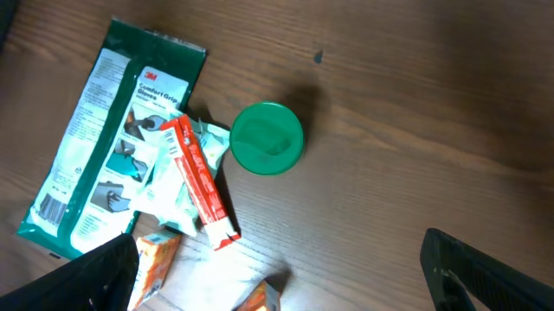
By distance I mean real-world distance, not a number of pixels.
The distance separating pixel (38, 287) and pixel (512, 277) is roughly 10.6 cm.
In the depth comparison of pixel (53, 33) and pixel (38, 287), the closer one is pixel (38, 287).
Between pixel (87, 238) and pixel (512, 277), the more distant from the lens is pixel (87, 238).
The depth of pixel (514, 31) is 30.1 cm.
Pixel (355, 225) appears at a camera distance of 31.2 cm.
